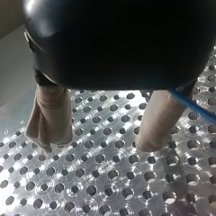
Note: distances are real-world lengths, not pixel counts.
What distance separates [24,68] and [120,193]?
65.55 inches

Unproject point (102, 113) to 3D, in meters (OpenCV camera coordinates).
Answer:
(-0.006, 0.006, 0.257)

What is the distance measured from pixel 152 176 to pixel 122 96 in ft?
0.303

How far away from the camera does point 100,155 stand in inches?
8.83

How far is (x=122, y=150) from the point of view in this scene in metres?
0.221

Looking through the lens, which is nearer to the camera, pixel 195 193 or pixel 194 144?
pixel 195 193

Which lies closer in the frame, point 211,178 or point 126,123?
point 211,178

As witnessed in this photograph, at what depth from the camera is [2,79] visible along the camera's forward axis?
1.735 meters

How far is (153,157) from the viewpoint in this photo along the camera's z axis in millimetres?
207

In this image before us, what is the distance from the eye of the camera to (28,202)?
213mm

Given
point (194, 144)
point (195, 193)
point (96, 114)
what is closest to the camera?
point (195, 193)

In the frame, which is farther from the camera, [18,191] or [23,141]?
[23,141]

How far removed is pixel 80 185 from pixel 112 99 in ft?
0.305

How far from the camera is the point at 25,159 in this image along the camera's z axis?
9.72 inches

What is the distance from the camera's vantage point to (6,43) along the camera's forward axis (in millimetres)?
2110

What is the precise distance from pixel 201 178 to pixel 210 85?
8.9 cm

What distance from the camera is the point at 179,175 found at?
0.627ft

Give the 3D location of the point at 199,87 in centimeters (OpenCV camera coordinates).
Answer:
(7.8, -1.7, 24.2)

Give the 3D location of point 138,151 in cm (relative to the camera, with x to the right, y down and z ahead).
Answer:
(2.4, 3.4, 21.5)

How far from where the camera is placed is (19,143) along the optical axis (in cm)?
26.4

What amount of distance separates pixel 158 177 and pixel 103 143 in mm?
58

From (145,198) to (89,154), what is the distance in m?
0.063

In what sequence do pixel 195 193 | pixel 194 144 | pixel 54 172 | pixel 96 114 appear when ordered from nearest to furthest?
pixel 195 193
pixel 194 144
pixel 54 172
pixel 96 114
